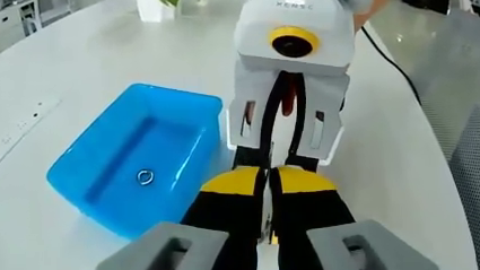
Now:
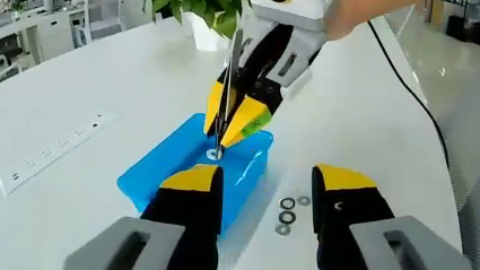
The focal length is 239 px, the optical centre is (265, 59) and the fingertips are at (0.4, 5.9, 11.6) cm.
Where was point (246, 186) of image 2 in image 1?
[197, 165]
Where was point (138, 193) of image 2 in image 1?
[73, 186]
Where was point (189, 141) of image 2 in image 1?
[129, 117]
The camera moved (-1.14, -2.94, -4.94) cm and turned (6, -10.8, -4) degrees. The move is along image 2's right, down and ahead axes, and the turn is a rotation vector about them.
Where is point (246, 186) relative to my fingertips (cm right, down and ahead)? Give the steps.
In image 1: (197, 165)
Lens distortion: too large to triangulate
Depth by eye ≈ 24.5 cm
Right of the camera ≈ -2.2 cm
Down from the camera ≈ 14.5 cm
From the fingertips = (right, down, depth) − fingertips = (-2.2, 14.5, 24.5) − (0.4, 5.9, 11.6) = (-2.6, 8.6, 12.9) cm
Would closing now pinch that exact spot? no
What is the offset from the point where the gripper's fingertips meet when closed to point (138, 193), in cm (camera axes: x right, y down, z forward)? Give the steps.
In image 1: (73, 186)
Lens distortion: too large to triangulate
Depth by eye ≈ 21.8 cm
Right of the camera ≈ -14.9 cm
Down from the camera ≈ 15.7 cm
From the fingertips = (right, down, depth) − fingertips = (-14.9, 15.7, 21.8) − (0.4, 5.9, 11.6) = (-15.3, 9.8, 10.2) cm
Would closing now pinch that exact spot? no
